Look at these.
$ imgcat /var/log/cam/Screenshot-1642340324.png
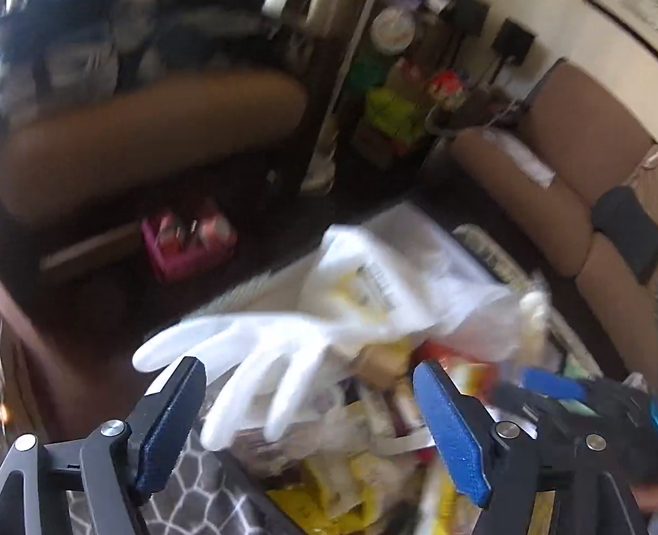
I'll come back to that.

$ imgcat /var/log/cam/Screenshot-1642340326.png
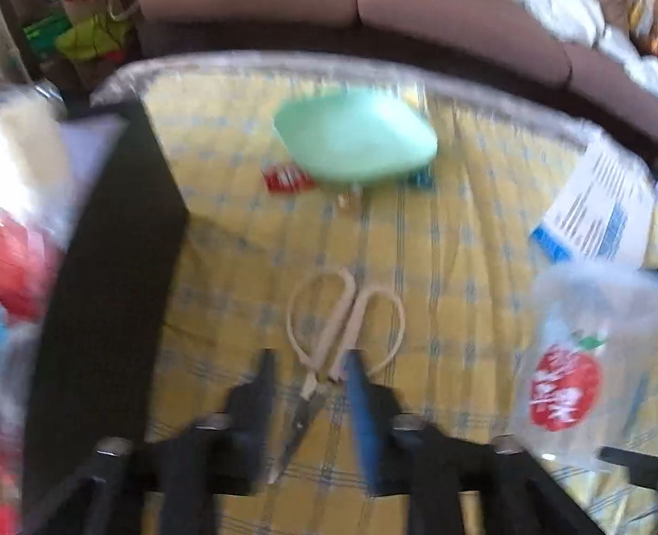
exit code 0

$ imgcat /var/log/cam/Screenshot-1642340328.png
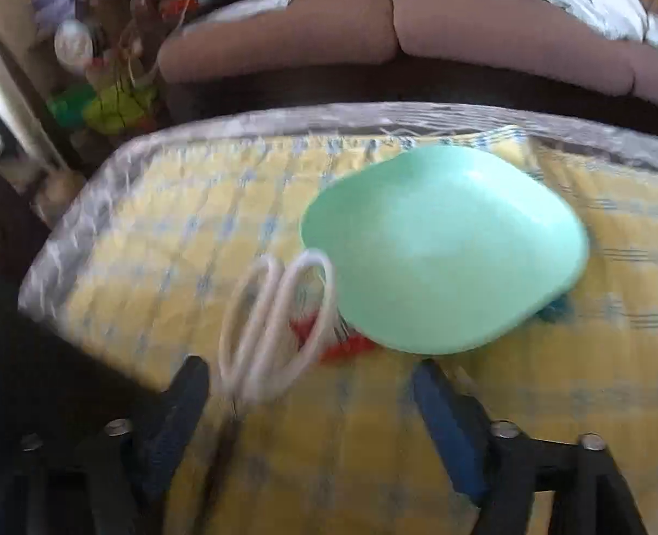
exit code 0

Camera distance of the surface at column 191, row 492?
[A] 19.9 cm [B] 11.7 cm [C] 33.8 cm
B

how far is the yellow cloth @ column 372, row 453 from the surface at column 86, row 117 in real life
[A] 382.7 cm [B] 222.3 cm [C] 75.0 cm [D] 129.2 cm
D

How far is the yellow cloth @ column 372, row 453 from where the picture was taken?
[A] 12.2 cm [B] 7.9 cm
A

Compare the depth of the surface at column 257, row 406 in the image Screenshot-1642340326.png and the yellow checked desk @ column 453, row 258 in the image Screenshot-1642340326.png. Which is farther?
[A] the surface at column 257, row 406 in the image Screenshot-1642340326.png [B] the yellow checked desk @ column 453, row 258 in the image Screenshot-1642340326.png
B

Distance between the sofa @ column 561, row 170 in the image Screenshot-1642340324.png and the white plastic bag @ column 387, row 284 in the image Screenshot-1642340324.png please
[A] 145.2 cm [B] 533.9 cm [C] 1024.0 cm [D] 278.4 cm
A

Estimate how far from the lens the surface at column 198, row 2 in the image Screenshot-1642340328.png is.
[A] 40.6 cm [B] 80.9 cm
B

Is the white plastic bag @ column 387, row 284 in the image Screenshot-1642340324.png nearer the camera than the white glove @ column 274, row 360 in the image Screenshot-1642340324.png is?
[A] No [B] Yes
A

